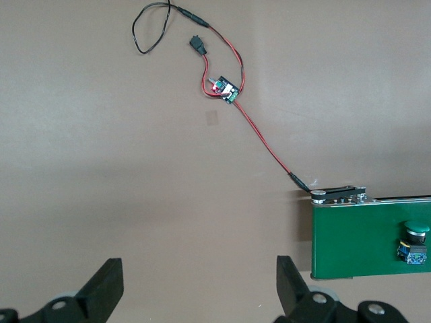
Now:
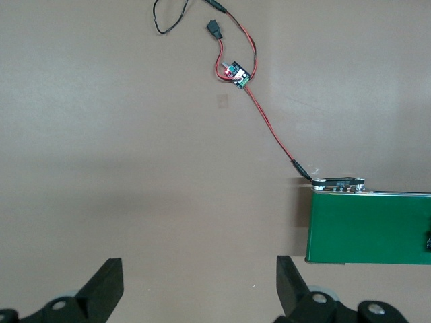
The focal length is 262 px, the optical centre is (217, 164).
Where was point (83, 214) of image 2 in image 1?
[75, 246]
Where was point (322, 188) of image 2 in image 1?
[323, 201]
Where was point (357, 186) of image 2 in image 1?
[358, 195]
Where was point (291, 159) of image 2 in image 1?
[288, 172]
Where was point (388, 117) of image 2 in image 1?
[383, 121]
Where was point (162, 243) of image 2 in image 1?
[161, 269]
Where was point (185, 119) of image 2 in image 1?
[175, 139]
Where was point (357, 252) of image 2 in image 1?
[364, 264]
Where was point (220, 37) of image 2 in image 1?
[204, 52]
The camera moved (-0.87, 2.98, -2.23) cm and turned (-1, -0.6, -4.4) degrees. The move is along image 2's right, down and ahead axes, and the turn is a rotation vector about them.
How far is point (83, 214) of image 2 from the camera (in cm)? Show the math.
Same point in image 1: (75, 246)
Lens distortion: small
Corrected for the turn = (75, 246) rotated by (1, 0.6, 4.4) degrees = (74, 230)
Disparity in y = 230 - 214 = 16 px
Pixels from centre = 230 - 164 = 66 px
Depth = (focal length * move down - pixels from centre * move ahead) / disparity = (262 * 2.98 - 66 * (-2.23)) / 16 = (780.76 - (-147.18)) / 16 = 927.94 / 16 = 58.0 cm
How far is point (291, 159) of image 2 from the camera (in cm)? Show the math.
Same point in image 1: (288, 172)
Lens distortion: small
Corrected for the turn = (288, 172) rotated by (1, 0.6, 4.4) degrees = (290, 173)
Disparity in y = 173 - 159 = 14 px
Pixels from centre = 173 - 164 = 9 px
Depth = (focal length * move down - pixels from centre * move ahead) / disparity = (262 * 2.98 - 9 * (-2.23)) / 14 = (780.76 - (-20.07)) / 14 = 800.83 / 14 = 57.2 cm
